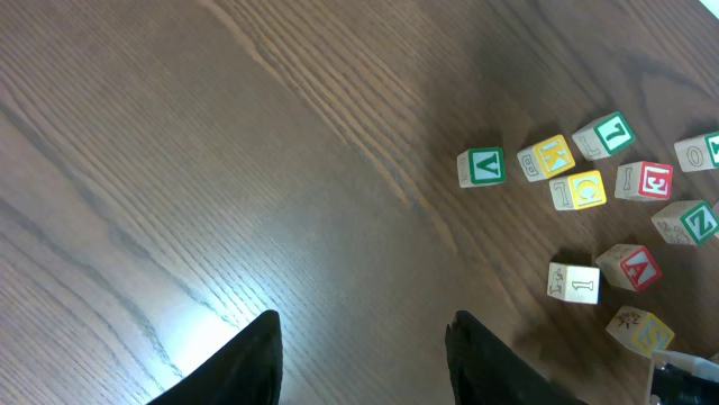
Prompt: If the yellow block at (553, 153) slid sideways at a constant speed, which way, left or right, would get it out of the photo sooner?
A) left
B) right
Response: B) right

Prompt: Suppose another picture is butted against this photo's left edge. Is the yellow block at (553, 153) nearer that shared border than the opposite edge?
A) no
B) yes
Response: A) no

